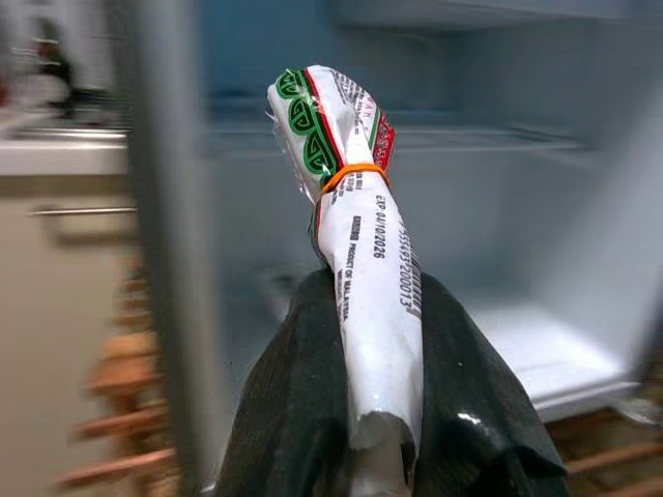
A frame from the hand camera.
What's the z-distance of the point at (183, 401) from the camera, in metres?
0.238
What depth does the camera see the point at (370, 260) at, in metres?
0.072
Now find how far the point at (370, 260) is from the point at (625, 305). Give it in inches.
14.9
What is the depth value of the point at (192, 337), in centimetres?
22.3
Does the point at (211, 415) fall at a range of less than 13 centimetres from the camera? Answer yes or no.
no
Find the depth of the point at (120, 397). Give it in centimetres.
36.8
